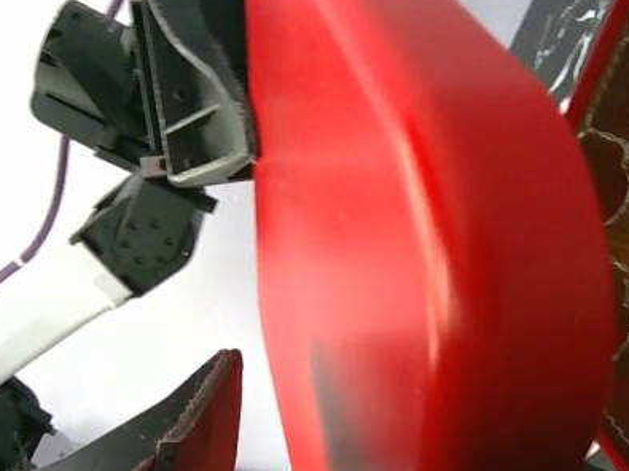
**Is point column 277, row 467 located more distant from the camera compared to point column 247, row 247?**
Yes

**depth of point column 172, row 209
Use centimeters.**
Estimated at 37cm.

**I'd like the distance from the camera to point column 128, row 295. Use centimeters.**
That's 40cm.

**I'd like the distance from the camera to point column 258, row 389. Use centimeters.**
It's roughly 88cm from the lens.

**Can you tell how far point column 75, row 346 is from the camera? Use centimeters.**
It's about 83cm away.

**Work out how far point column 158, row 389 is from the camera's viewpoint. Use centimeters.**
Close to 87cm.

